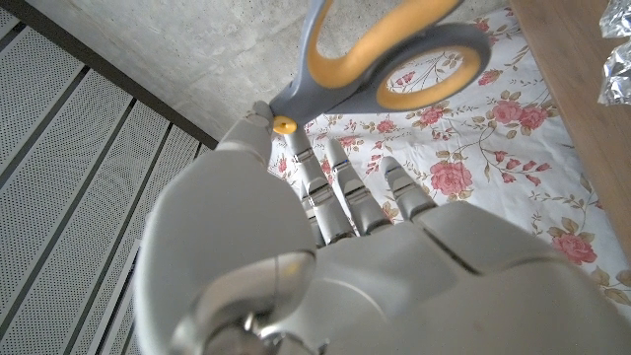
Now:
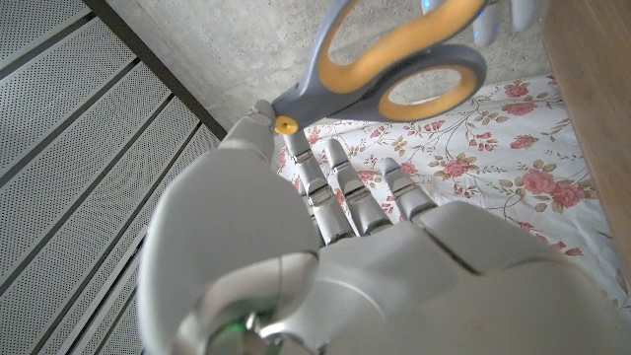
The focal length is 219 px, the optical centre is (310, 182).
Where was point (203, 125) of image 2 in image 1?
[174, 126]
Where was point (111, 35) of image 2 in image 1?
[50, 45]
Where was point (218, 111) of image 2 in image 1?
[187, 108]
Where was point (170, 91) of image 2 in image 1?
[130, 95]
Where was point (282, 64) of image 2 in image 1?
[244, 45]
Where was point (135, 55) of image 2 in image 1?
[83, 63]
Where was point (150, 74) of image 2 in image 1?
[105, 81]
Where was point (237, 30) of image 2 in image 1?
[189, 15]
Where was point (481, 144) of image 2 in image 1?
hidden
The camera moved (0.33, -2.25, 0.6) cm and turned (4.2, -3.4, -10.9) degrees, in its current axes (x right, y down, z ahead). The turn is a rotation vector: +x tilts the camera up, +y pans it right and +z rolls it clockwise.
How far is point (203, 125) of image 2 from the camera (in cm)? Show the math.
Match in image 1: (174, 126)
Lens distortion: small
With the camera's turn undone = (174, 126) rotated by (-4.2, 3.4, 10.9) degrees = (204, 122)
Shift in y = 122 − 125 = -3 px, too small to triangulate
Depth ≈ 139.1 cm
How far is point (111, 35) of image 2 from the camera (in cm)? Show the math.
Match in image 1: (50, 45)
Lens distortion: small, but non-square pixels can throw off triangulation
Depth ≈ 103.7 cm
